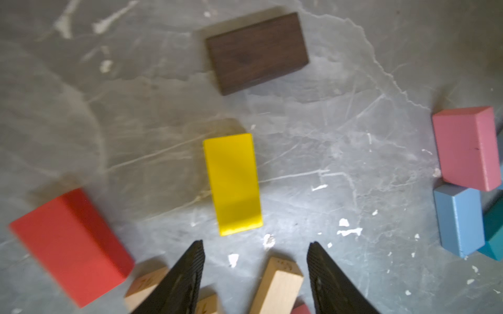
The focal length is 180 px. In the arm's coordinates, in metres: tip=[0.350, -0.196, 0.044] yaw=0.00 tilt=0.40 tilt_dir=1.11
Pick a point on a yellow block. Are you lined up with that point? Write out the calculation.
Yellow block: pixel (233, 185)
Spot straight below the gripper: (246, 229)
Error right in the image: about -0.008 m
Error up in the image: about 0.029 m
Image right, in the arm's axes = (cos(yaw), sin(yaw)) = (cos(0.00), sin(0.00)) = (1.000, 0.000)
Image up, in the arm's axes = (-sin(yaw), cos(yaw)) = (0.000, 1.000)
Move = error right * image right + error up * image up = -0.008 * (1.000, 0.000) + 0.029 * (0.000, 1.000) = (-0.008, 0.029) m
Goal = tip + move = (0.350, -0.196) + (-0.008, 0.029) = (0.342, -0.167) m
Distance to move = sqrt((-0.008)^2 + 0.029^2) = 0.030 m
Lined up (within 0.02 m)? 0.030 >= 0.02, so no
